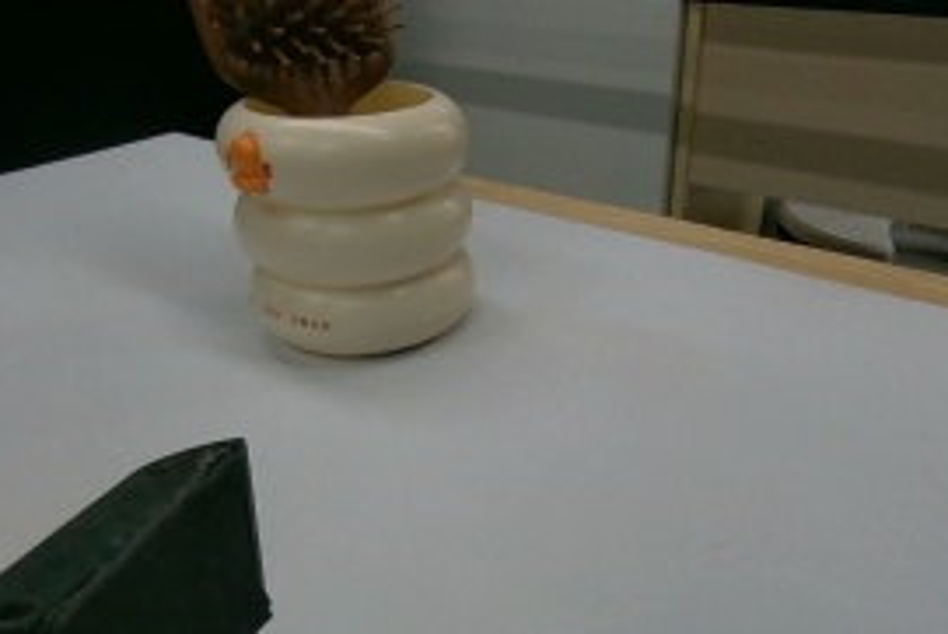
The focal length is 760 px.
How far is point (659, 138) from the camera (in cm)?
146.7
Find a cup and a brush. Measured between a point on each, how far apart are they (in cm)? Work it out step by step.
Cup: at (348, 218), depth ≈ 29.9 cm
Brush: at (299, 54), depth ≈ 30.5 cm
Offset across the image ≈ 7.2 cm
Depth offset = 30.5 − 29.9 = 0.6 cm
Total distance = √(offset across the image² + depth offset²) = √(7.2² + 0.6²) = 7.2 cm
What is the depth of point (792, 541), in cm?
24.1
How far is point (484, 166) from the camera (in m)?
1.736
